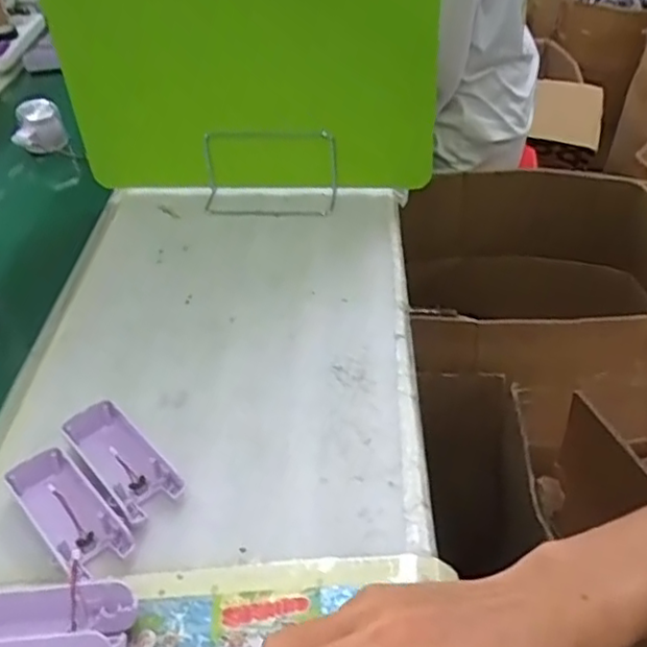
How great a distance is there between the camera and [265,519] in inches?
18.41

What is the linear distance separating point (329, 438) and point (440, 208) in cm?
71.4

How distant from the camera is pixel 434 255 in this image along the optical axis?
3.936ft

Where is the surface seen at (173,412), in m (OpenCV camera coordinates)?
(-0.119, 0.071, 0.548)

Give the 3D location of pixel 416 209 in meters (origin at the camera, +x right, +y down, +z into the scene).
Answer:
(0.156, -0.191, 1.154)

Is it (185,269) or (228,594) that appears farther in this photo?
(185,269)

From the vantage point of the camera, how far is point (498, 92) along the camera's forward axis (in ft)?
3.653

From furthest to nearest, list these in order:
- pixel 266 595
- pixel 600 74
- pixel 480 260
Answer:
pixel 600 74 → pixel 480 260 → pixel 266 595

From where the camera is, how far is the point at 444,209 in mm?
1153

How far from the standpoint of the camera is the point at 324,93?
3.423 feet

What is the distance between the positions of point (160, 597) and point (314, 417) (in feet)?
0.578

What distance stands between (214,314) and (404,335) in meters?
0.177

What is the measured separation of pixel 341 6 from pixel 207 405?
1.820 ft

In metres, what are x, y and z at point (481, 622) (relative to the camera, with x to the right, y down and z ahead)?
(0.060, 0.114, 0.261)

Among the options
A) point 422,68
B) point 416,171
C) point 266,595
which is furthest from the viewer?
point 416,171

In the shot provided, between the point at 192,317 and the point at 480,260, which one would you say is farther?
the point at 480,260

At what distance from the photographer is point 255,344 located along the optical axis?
1.984ft

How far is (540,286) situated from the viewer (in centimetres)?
121.6

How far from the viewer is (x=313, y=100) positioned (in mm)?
1077

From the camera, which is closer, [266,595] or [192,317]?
[266,595]

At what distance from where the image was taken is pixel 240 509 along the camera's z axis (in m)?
0.477

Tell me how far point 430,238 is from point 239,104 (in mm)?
401

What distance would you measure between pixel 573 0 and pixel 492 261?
53.95 inches
